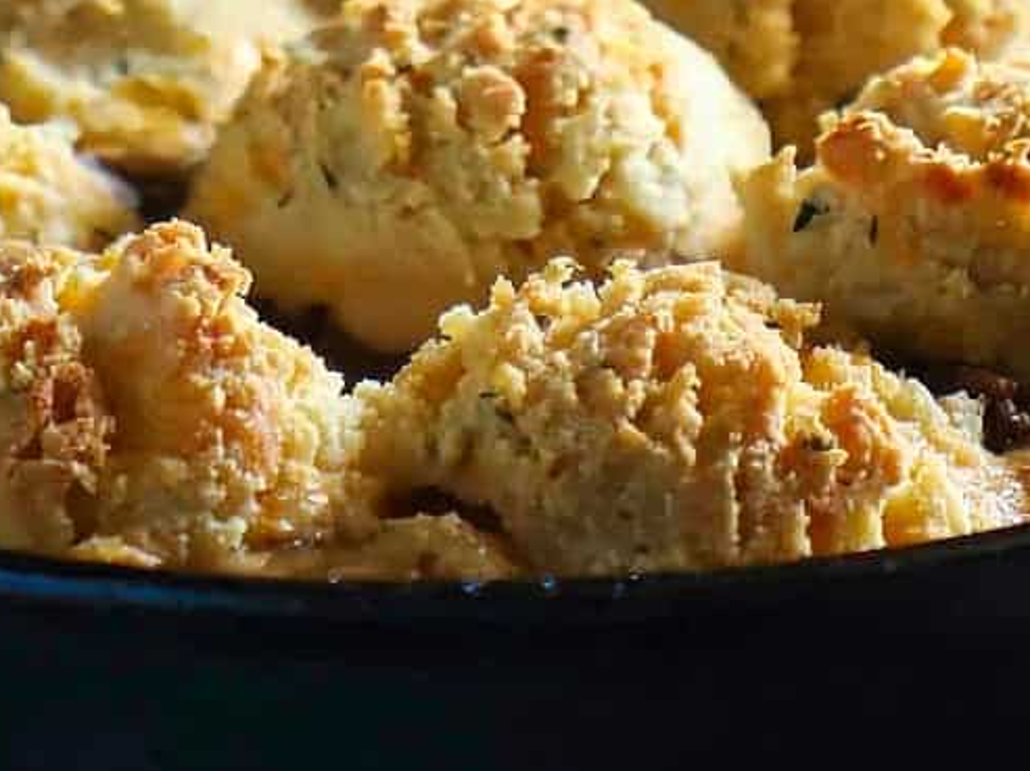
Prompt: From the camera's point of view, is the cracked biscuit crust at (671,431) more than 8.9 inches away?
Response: yep

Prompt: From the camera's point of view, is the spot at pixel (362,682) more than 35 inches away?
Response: nope

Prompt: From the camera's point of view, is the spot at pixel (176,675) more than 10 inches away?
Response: yep

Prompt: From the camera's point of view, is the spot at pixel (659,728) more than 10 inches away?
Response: yep

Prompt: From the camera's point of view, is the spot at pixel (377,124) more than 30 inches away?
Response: nope

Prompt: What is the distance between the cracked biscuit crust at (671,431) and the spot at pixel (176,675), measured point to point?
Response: roughly 6.3 centimetres

